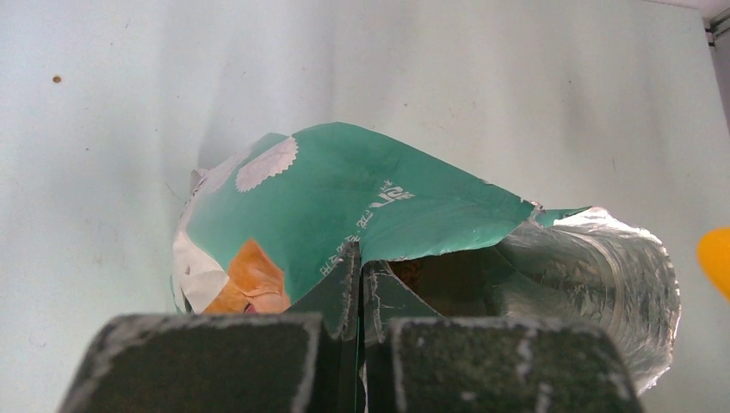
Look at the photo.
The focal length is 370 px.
point (x=664, y=334) depth: 141 mm
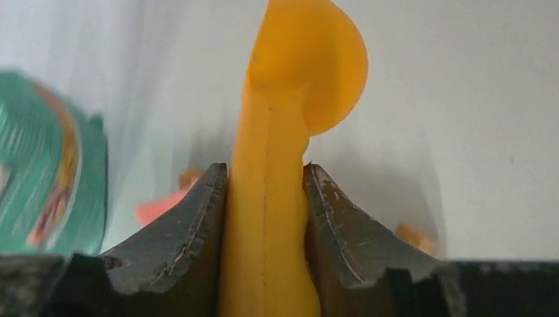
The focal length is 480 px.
point (x=65, y=31) depth: 729 mm
